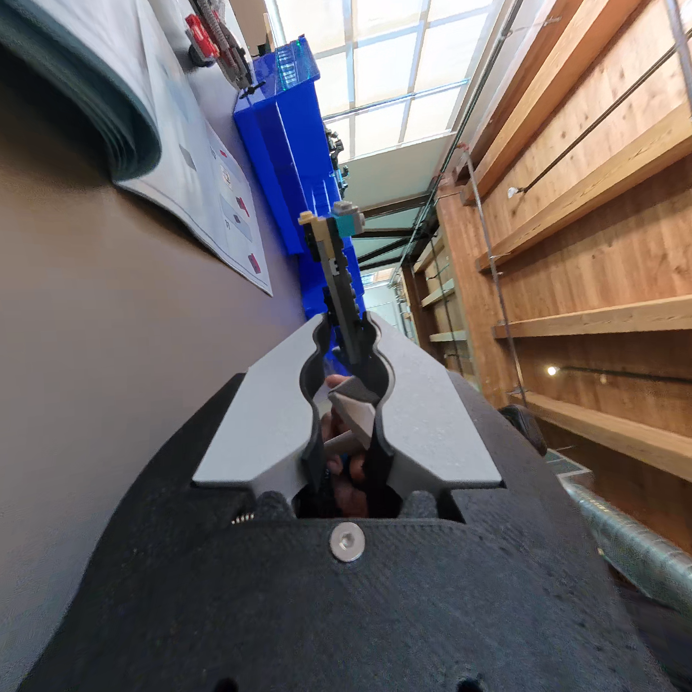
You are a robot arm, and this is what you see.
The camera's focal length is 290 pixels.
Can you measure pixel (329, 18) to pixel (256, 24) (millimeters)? Approximately 622 mm
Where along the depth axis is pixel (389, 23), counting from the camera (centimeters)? Approximately 258 cm
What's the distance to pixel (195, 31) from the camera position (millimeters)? Approximately 201 mm
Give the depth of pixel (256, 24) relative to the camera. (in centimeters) Approximately 229 cm
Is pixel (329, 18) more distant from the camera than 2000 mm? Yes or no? Yes
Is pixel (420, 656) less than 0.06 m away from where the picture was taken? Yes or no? Yes
